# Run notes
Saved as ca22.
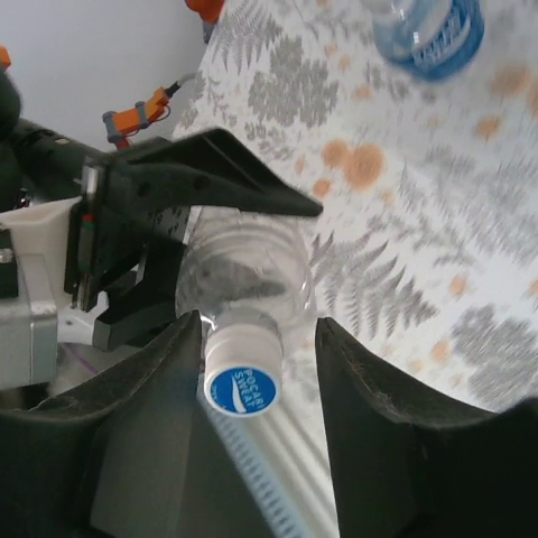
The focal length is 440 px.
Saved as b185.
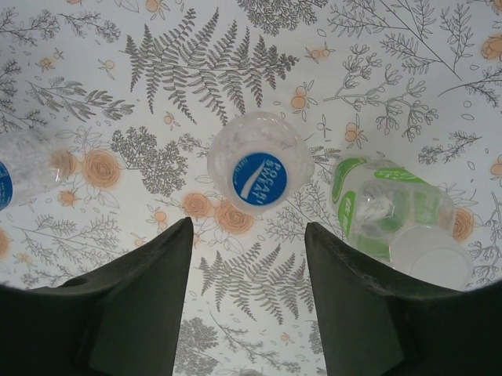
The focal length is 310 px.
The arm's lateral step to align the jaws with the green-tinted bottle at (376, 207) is 8 centimeters right.
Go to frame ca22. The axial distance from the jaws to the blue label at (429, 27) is 21 centimeters.
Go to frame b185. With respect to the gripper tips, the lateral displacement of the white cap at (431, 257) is 9 centimeters right.
